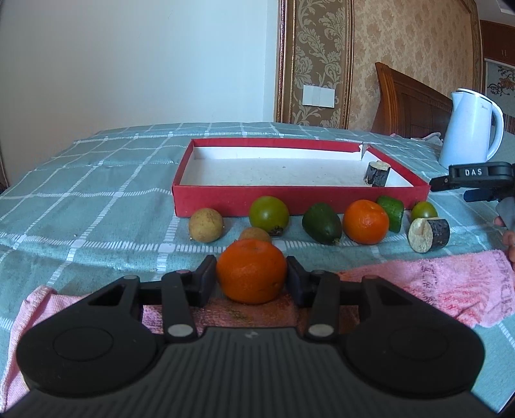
Operator: Viewed from the camera, which direction does the dark green avocado-like fruit at (321, 221) move if it trades places with the tan round fruit at (206, 222): right or left?
Robot: Left.
Operator: If the photo is flipped horizontally, on which side of the dark green avocado-like fruit at (321, 221) would the tan round fruit at (206, 222) appear: left or right?
Robot: Right.
